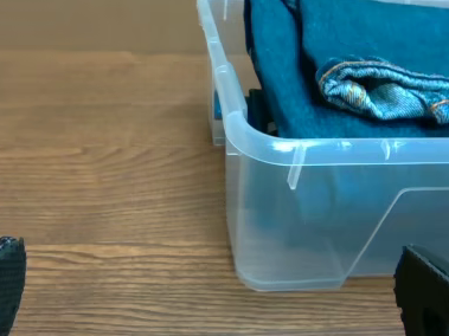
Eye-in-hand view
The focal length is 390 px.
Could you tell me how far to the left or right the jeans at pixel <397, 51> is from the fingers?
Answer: Roughly 0.154 m right for the jeans at pixel <397, 51>.
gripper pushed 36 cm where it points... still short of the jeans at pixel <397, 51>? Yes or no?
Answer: no
